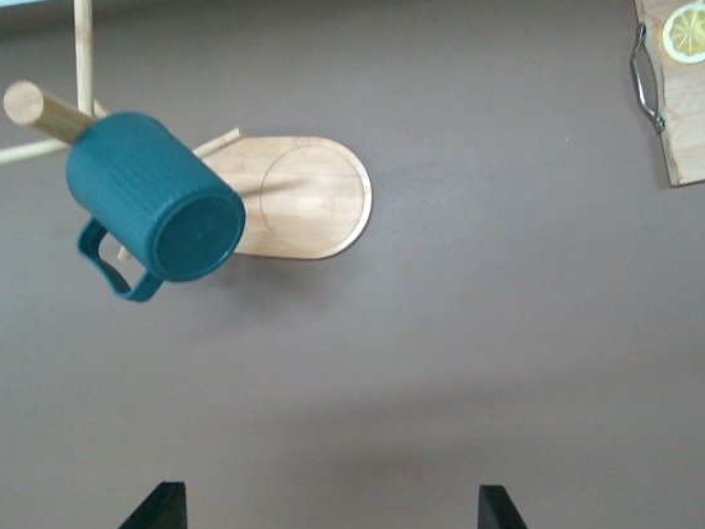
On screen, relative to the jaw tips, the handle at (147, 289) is higher.
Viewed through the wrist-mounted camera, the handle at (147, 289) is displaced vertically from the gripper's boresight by 56 millimetres up.
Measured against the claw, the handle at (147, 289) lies left.
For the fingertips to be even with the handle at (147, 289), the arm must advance 232 millimetres.
